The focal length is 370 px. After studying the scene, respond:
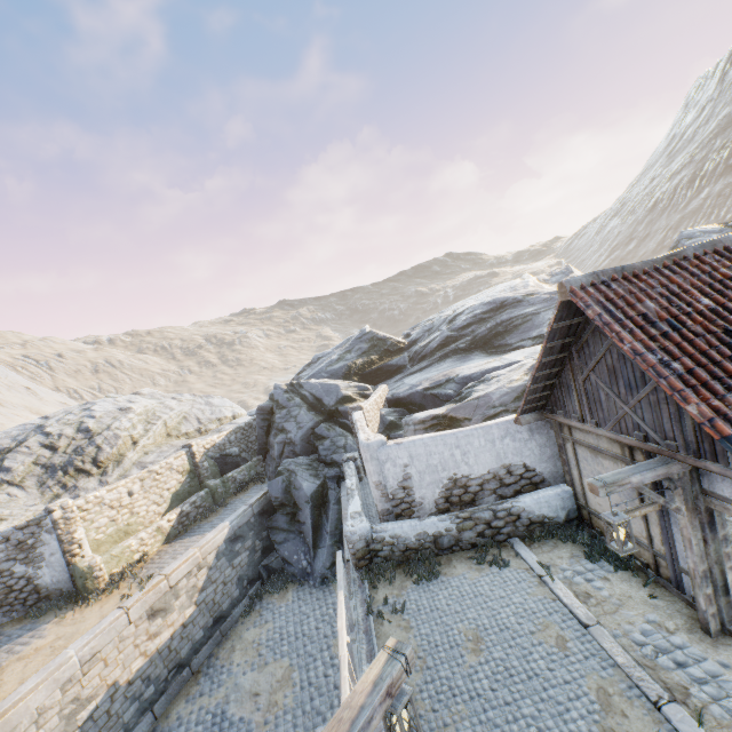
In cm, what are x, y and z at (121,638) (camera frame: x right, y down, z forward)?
(-707, 790, 1059)

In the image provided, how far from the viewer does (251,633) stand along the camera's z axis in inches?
526

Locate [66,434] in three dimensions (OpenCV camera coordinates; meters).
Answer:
(-17.42, 3.96, 21.31)

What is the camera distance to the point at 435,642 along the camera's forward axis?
23.2 ft

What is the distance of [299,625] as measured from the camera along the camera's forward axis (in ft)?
43.0

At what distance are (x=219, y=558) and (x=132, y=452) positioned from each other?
32.9 feet

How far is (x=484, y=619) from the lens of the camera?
728 cm

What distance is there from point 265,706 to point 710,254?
48.9 ft

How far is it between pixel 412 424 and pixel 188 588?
10.2 m

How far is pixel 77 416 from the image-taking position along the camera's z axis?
23.7 metres

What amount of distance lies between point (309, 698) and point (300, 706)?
287 millimetres

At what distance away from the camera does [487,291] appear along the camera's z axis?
27734 millimetres

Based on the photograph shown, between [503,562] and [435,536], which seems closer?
[503,562]

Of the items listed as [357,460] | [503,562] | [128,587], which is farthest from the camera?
[357,460]

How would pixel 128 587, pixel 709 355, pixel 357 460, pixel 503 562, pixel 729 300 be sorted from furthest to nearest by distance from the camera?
pixel 357 460
pixel 128 587
pixel 503 562
pixel 729 300
pixel 709 355

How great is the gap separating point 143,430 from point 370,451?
19.2 m

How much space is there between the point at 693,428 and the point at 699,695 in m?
3.72

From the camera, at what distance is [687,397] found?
14.5 ft

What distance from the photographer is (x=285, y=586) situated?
15.4 metres

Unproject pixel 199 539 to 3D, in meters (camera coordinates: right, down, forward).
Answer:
(-6.60, 6.88, 14.52)

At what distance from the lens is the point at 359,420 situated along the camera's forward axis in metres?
14.2

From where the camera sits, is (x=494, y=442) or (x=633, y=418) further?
(x=494, y=442)

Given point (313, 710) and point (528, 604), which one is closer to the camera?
point (528, 604)
